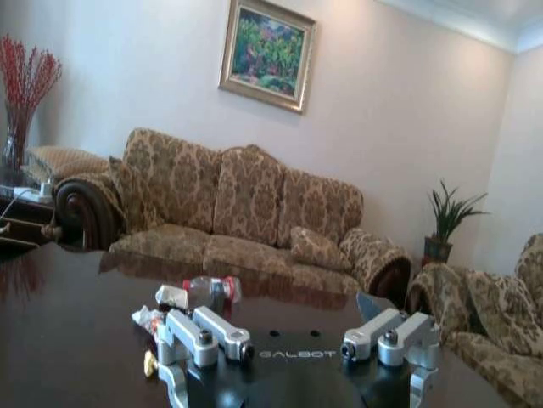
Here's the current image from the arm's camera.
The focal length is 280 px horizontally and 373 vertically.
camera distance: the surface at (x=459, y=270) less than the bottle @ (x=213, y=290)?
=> no
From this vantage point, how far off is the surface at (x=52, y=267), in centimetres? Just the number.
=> 102.5
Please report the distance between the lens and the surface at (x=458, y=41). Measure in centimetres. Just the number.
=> 296.3
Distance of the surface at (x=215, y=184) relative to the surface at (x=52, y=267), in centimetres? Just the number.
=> 142.8
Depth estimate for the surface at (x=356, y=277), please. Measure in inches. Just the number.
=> 81.9
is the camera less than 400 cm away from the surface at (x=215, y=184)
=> yes
